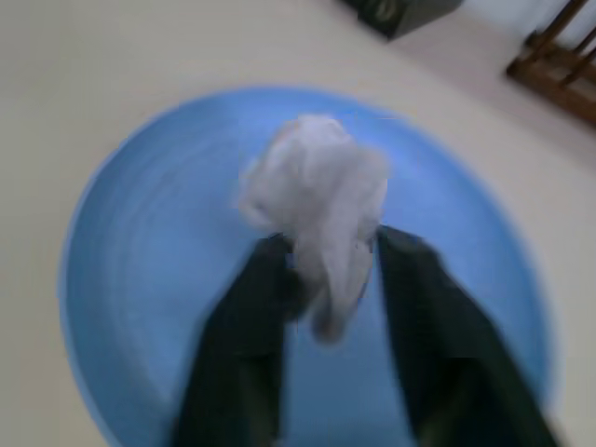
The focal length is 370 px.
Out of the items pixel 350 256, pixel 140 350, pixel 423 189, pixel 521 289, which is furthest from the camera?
pixel 423 189

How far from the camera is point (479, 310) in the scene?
0.222 feet

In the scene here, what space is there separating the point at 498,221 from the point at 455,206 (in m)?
0.02

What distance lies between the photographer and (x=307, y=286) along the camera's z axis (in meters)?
0.08

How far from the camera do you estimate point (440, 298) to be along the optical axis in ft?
0.22

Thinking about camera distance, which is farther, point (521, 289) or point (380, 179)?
point (521, 289)

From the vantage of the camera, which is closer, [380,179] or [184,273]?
[380,179]

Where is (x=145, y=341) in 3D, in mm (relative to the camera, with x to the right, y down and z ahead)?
(-55, 45, 137)

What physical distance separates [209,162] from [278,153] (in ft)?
0.32

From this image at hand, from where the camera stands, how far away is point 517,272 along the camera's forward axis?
186 millimetres

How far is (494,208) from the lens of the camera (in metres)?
0.21

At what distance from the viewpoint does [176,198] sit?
173 mm

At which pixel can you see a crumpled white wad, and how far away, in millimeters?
[317, 201], 90 millimeters

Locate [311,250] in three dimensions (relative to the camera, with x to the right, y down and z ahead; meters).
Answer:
(0.004, 0.006, 0.084)

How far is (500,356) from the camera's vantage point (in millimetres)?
61

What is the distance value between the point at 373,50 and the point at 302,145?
0.30 m

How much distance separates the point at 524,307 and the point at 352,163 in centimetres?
13.7

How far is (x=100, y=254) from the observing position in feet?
0.47
